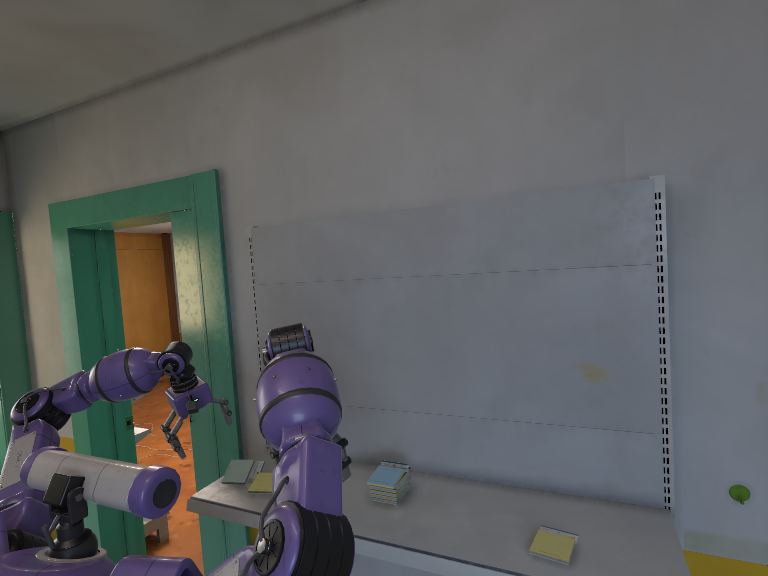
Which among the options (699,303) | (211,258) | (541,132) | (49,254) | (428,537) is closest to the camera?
(428,537)

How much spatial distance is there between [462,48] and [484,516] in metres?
1.248

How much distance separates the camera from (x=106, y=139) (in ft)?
6.259

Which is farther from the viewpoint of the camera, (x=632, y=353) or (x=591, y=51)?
(x=591, y=51)

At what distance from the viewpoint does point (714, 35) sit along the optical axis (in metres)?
0.996

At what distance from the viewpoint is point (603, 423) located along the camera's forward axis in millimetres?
1066

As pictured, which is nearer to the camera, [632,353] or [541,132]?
[632,353]

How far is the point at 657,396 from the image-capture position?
101.3 centimetres

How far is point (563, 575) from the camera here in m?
0.835

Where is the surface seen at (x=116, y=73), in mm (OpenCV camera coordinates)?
(-1055, -846, 1707)

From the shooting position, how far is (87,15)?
132.6 centimetres

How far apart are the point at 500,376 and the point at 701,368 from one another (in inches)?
18.73

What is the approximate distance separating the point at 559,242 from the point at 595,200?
0.125m

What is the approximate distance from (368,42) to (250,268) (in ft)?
2.708

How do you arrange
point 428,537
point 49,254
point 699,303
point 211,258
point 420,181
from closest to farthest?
1. point 428,537
2. point 699,303
3. point 420,181
4. point 211,258
5. point 49,254

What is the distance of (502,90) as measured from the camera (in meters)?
1.199

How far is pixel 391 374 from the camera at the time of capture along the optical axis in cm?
130.0

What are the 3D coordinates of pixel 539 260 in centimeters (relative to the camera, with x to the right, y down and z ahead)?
(39.5, -7.0, 109.9)

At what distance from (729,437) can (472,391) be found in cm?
61.2

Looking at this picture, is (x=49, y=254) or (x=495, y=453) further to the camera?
(x=49, y=254)

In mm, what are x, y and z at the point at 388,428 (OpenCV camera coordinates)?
(14, 428, 1319)

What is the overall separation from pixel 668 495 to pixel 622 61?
3.464ft

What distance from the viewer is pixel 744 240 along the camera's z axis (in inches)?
39.46
